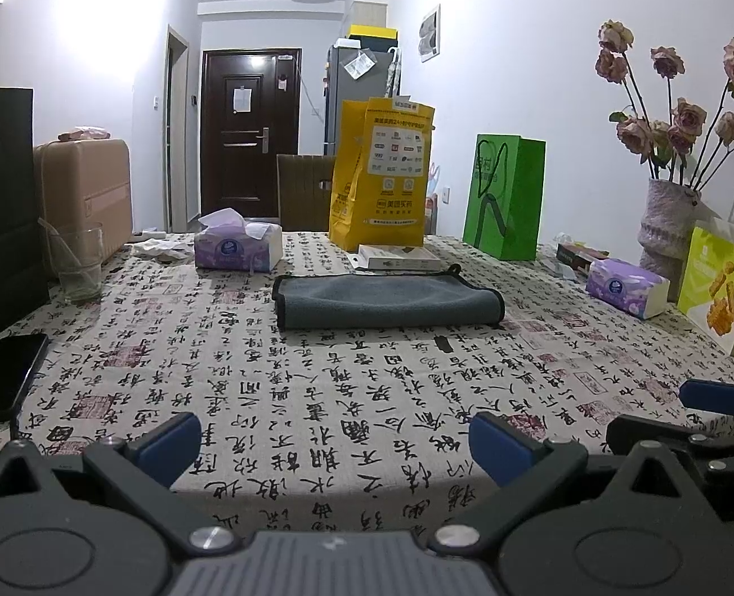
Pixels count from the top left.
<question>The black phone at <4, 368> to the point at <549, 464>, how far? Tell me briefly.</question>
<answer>Around 18.6 inches.</answer>
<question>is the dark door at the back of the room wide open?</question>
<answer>no, the door at the back is closed.</answer>
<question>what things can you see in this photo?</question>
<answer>there's a folded grey cloth, a yellow bag, a green bag, two purple tissue packs, a clear glass, a beige case, a vase of pink flowers and a black gripper.</answer>
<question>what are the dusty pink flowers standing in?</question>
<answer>they're in a pale vase on the right side of the table.</answer>
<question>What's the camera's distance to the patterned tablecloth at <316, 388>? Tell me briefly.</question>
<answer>Approximately 14.7 inches.</answer>
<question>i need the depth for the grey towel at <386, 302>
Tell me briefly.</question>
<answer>Roughly 21.5 inches from the viewpoint.</answer>
